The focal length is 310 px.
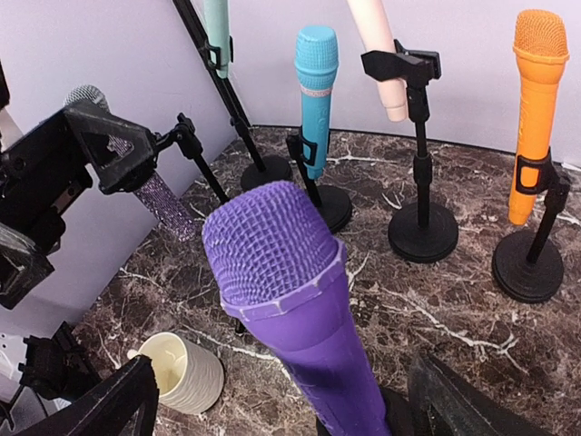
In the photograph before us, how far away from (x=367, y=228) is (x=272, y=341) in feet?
1.338

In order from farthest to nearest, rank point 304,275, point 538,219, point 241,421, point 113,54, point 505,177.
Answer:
1. point 113,54
2. point 505,177
3. point 538,219
4. point 241,421
5. point 304,275

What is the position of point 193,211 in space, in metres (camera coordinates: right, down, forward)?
(-0.196, -0.016, 0.673)

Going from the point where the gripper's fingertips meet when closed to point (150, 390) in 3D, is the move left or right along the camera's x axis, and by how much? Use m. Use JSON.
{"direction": "left", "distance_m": 0.045}

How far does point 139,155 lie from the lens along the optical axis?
167mm

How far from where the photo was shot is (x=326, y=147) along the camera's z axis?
0.397 metres

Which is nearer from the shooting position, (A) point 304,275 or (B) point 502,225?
(A) point 304,275

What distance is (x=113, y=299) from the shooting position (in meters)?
0.571

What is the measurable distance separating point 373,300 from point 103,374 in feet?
1.578

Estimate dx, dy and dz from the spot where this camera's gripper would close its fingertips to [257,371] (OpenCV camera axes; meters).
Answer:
(-0.033, 0.154, 0.290)

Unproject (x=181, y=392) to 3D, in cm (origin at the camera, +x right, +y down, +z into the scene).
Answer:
(-12.0, 20.8, 31.8)

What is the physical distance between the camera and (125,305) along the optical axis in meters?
0.549

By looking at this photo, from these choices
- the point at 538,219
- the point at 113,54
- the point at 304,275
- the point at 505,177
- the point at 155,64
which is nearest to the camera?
the point at 304,275

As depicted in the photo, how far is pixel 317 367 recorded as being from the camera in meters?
0.109

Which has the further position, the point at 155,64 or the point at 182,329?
the point at 155,64

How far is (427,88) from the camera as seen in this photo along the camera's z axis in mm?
517

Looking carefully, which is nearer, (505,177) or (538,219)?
(538,219)

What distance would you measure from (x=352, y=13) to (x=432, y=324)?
1.210 ft

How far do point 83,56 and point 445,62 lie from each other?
27.98 inches

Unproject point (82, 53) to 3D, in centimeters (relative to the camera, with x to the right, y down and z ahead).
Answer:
(-41.8, -34.5, 49.4)

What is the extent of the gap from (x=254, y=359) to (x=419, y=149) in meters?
0.343

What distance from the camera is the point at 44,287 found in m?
0.535

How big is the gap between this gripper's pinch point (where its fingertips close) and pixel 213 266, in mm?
44

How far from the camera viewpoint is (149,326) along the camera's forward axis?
495 mm

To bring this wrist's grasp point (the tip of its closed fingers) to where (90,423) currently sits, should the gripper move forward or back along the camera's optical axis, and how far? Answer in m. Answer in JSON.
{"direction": "back", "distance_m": 0.039}

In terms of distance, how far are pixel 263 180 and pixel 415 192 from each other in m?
0.297

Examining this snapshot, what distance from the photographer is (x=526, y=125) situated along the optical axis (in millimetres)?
207
